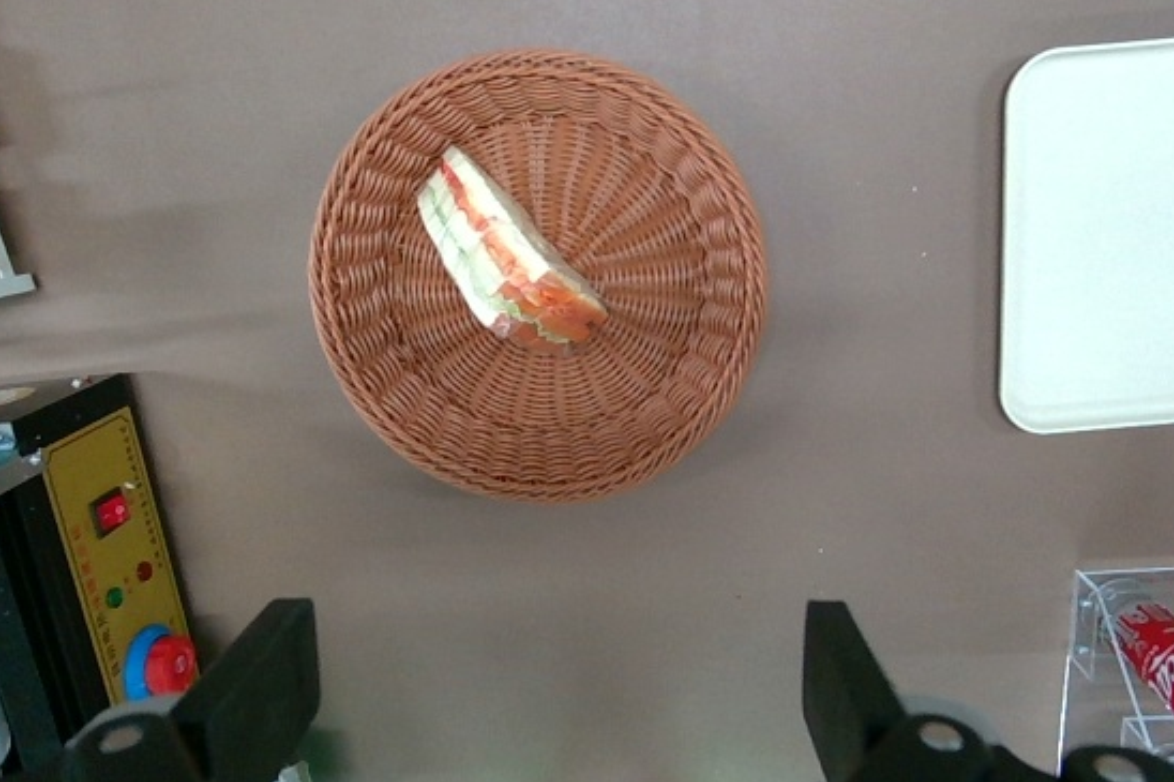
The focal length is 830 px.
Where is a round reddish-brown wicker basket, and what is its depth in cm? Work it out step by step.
Location: (645, 401)
Endpoints: (309, 276), (765, 276)
Size in the image = 765 − 309 = 456 px
Actual size ≈ 29.2 cm
Depth = focal length × actual size / size in the image = 830 × 29.2 / 456 = 53.1 cm
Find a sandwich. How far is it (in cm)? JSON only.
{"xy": [508, 251], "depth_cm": 47.2}
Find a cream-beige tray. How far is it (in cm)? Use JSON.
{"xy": [1162, 230], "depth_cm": 56.8}
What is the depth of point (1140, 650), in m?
0.58
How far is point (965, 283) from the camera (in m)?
0.58
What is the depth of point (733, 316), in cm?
54.3
